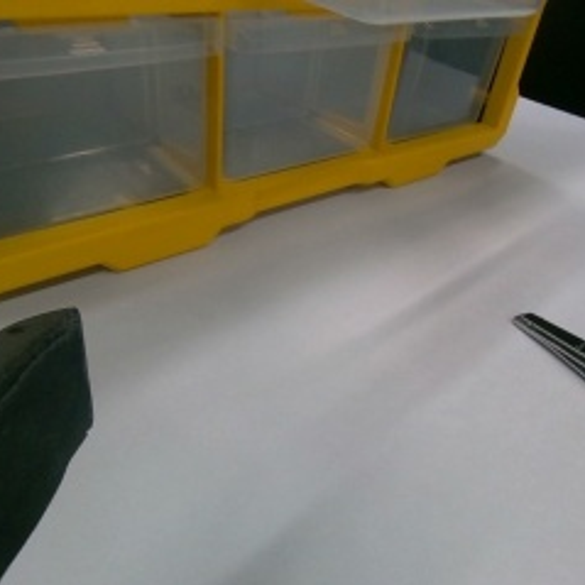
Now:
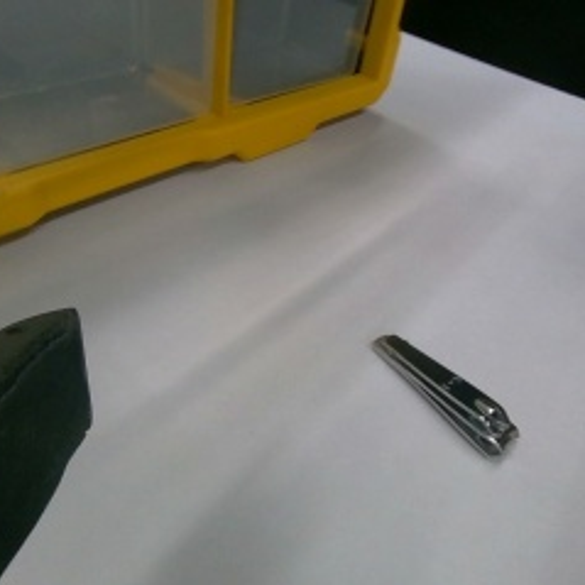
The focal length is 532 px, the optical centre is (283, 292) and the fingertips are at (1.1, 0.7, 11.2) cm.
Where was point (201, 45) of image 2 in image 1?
[369, 95]
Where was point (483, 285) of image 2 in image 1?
out of view
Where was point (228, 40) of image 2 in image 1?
[390, 91]
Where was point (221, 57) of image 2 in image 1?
[383, 104]
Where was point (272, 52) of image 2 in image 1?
[409, 105]
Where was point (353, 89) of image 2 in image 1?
[476, 134]
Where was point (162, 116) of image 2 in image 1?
[334, 147]
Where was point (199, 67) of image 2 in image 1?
[362, 112]
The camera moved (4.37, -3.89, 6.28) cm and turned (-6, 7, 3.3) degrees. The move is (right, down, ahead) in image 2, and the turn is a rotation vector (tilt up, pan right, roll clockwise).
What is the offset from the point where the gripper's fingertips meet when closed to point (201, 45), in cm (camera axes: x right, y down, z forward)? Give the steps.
In image 1: (369, 95)
Lens distortion: small
Without the rotation = (369, 95) rotated by (6, -7, -3.3) degrees = (292, 28)
Shift in x = 292 - 201 = 91 px
Pixels from centre = 292 - 283 = 9 px
Depth = (focal length · move right - pixels from centre · move ahead) / shift = (532 · 4.37 - 9 · 6.28) / 91 = (2324.84 - 56.52) / 91 = 2268.32 / 91 = 24.9 cm
Right of the camera = (x - centre x) · depth / focal length = (201 - 283) · 24.9 / 532 = -3.8 cm
Down from the camera = (y - centre y) · depth / focal length = (45 - 292) · 24.9 / 532 = -11.6 cm
From the fingertips = (right, down, depth) - fingertips = (-3.8, -11.6, 24.9) - (1.1, 0.7, 11.2) = (-4.9, -12.3, 13.7) cm
Between the fingers? no
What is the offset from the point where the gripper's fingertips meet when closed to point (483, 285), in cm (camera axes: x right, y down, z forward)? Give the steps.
In image 1: out of view, so can't triangulate
Depth ≈ 23.7 cm
Right of the camera = (x - centre x) · depth / focal length = (483 - 283) · 23.7 / 532 = 8.9 cm
Down from the camera = (y - centre y) · depth / focal length = (285 - 292) · 23.7 / 532 = -0.3 cm
From the fingertips = (right, down, depth) - fingertips = (8.9, -0.3, 23.7) - (1.1, 0.7, 11.2) = (7.8, -1.0, 12.5) cm
Between the fingers? no
